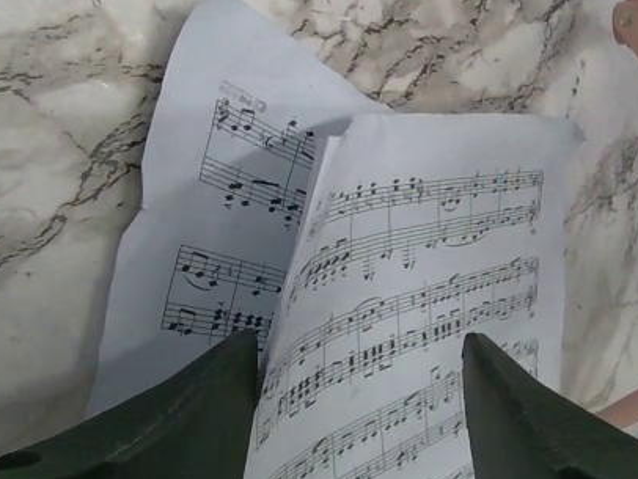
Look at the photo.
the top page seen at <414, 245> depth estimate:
22.1 cm
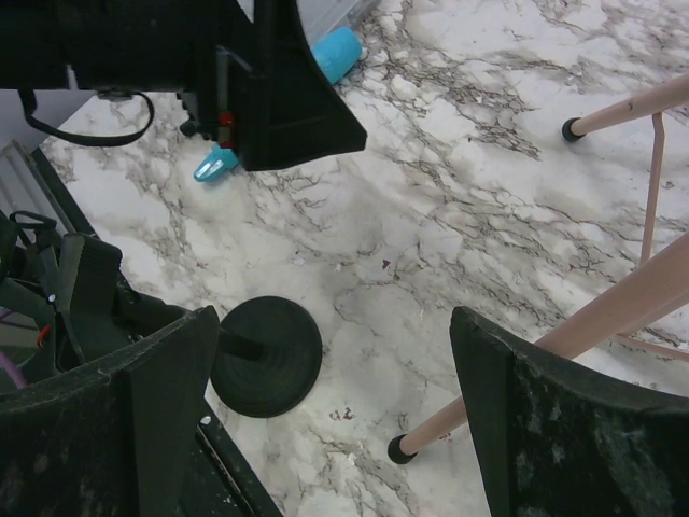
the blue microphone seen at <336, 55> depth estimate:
45.2 cm
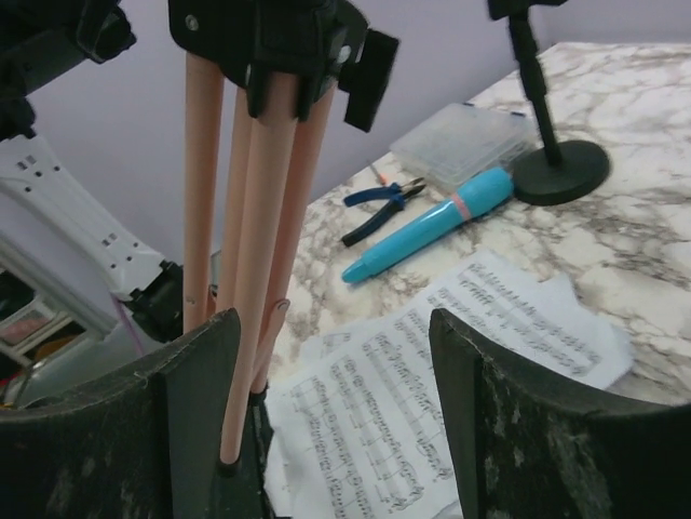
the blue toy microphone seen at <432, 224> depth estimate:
51.5 cm
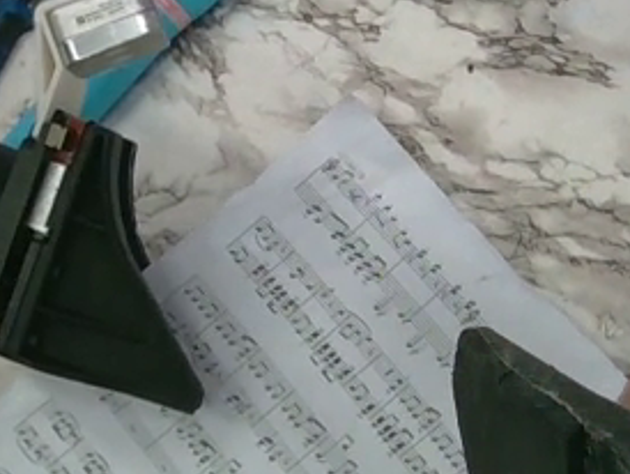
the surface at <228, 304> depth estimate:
43.6 cm
